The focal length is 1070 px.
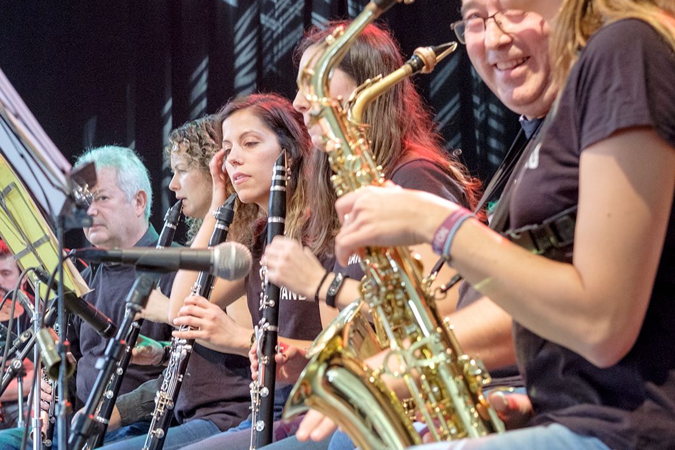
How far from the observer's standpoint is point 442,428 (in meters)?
1.78

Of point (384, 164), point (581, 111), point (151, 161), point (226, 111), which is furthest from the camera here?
point (151, 161)

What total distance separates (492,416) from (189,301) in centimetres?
167

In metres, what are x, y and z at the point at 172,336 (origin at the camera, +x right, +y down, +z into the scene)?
(-0.56, 0.38, 3.59)

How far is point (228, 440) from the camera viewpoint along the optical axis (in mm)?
3057

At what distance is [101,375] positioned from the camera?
2.07 metres

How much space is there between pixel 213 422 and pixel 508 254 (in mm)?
2255

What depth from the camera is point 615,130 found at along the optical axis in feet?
4.55

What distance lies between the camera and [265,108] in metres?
3.64

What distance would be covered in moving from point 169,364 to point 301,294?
3.88 feet

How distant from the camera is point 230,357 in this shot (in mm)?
3603

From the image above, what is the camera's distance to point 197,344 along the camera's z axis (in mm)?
3660

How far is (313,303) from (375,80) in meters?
1.01

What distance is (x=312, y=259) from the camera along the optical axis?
2.38 metres

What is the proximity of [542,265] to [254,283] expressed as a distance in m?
2.15

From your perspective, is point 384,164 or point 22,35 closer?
point 384,164

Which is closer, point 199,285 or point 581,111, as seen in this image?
point 581,111

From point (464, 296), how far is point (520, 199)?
0.76 m

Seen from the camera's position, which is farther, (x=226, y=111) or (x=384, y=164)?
(x=226, y=111)

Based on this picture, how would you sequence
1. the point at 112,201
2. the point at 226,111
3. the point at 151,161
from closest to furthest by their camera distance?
the point at 226,111
the point at 112,201
the point at 151,161

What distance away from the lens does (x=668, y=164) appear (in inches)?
55.5

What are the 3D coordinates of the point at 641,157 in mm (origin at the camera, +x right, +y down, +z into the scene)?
(386, -87, 1395)

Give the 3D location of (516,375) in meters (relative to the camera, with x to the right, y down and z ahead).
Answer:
(0.41, 0.34, 2.48)
